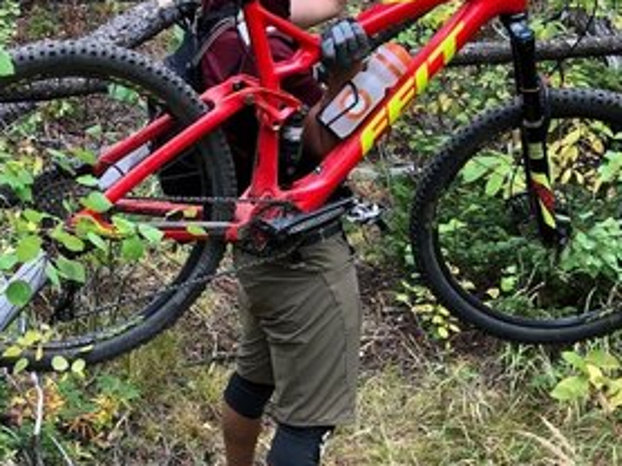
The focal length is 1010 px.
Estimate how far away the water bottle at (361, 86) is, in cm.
325.6
